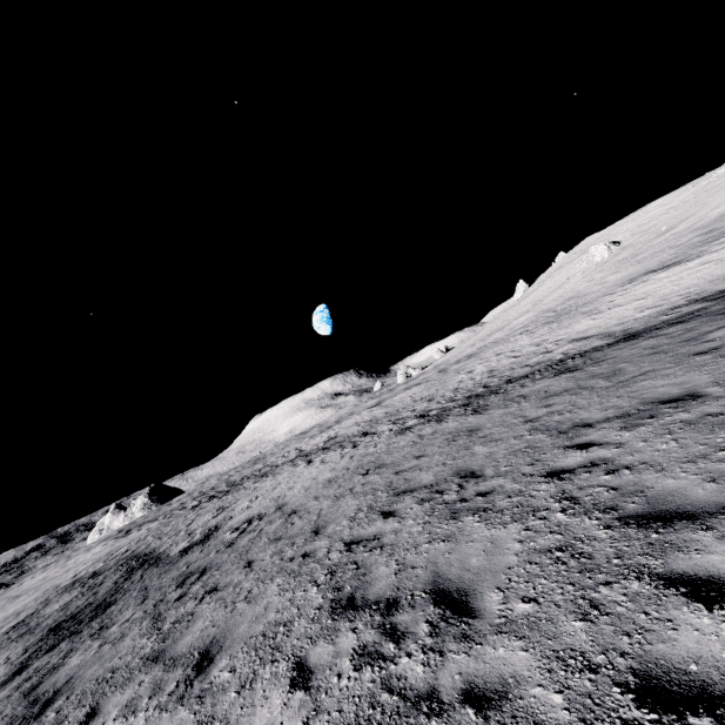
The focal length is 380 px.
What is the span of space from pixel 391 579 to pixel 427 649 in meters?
1.69

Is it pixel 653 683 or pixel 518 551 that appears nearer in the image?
pixel 653 683

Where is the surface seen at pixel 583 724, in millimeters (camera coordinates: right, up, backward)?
(1477, -2429, -2503)

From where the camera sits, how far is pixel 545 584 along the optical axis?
3.93m

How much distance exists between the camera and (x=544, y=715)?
2.67 m

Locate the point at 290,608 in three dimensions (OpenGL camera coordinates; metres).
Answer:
(-1.18, -4.03, -6.09)

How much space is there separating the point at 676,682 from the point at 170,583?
12.7 metres

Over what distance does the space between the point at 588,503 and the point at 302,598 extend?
4668 millimetres

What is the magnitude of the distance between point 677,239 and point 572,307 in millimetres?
11545

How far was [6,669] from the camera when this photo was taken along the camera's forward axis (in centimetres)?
1059

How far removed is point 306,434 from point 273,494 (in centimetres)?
5645

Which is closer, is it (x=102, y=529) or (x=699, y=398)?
(x=699, y=398)

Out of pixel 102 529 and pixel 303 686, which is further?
pixel 102 529

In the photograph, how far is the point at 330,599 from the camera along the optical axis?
5.74 metres

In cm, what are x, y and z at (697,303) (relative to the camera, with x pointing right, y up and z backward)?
(1337, 231, -1522)

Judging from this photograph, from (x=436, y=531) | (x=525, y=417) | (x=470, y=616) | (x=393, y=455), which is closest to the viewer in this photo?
(x=470, y=616)

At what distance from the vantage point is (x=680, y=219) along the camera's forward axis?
136 feet

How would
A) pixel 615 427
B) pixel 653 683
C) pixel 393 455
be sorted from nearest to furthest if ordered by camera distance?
1. pixel 653 683
2. pixel 615 427
3. pixel 393 455

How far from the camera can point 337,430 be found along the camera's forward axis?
41373 millimetres

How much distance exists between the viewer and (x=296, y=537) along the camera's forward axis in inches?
386

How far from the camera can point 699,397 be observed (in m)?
6.63

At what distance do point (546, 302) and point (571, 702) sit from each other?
181 ft

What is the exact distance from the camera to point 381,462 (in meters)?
14.2
